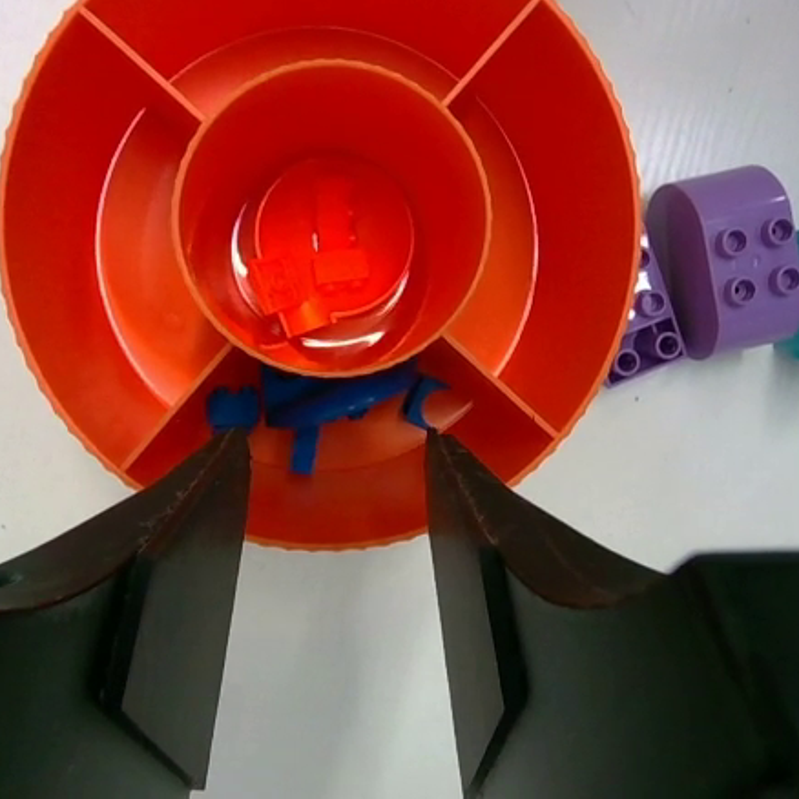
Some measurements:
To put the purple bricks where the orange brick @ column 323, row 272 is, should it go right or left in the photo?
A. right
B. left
B.

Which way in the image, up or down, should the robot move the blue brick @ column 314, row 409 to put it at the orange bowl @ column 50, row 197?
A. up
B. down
A.

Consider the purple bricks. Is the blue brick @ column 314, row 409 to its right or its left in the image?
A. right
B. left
B.

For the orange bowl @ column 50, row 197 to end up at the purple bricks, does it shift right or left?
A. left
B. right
B.

